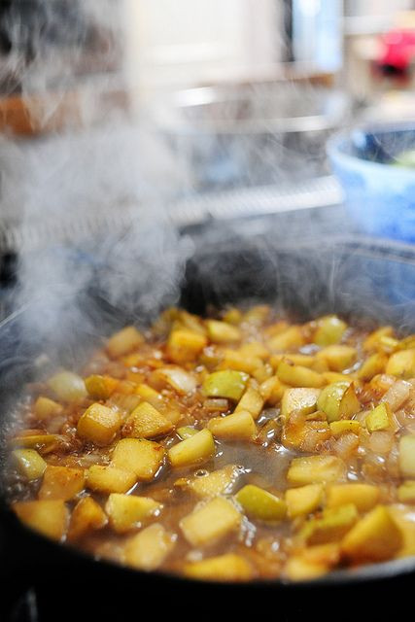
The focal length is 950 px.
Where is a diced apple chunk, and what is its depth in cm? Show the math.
Pixel: (220, 569)
Edge pixels: (183, 570), (252, 568)
Size in pixels = √((252 − 183)² + (570 − 568)²) = 69 px
Physical size ≈ 2.3 cm
Depth = focal length × physical size ÷ size in pixels = 950 × 2.3 ÷ 69 = 31.7 cm
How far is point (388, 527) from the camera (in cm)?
31.4
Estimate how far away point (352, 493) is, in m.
0.348
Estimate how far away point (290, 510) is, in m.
0.356
